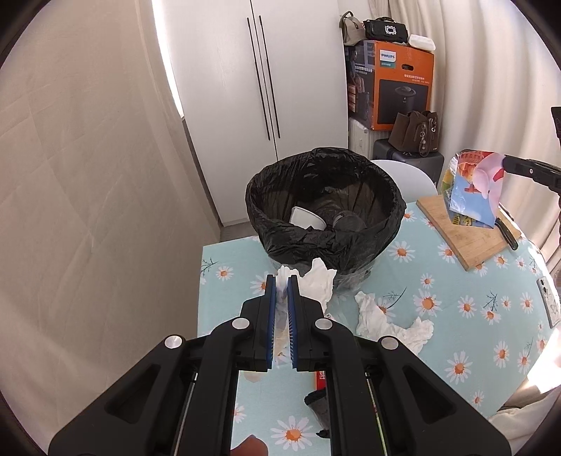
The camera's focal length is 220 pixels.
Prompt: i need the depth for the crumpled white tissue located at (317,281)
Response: 5.6 inches

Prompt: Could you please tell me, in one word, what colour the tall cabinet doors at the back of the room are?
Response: White

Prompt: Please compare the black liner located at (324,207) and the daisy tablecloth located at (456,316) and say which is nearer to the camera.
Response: the daisy tablecloth

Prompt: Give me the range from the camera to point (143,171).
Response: 23.8 inches

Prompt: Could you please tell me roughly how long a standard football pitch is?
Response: A standard football pitch is roughly 105 metres long.

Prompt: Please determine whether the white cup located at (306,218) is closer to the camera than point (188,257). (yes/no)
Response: yes

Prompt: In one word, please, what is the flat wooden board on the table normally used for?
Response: Chopping

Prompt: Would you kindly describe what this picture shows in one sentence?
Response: A dark gripper reaches over a table with a flowery cloth, where there are crumpled white tissues, a bin with a black liner and a wooden board, while another robot arm holds a colourful packet at the right.

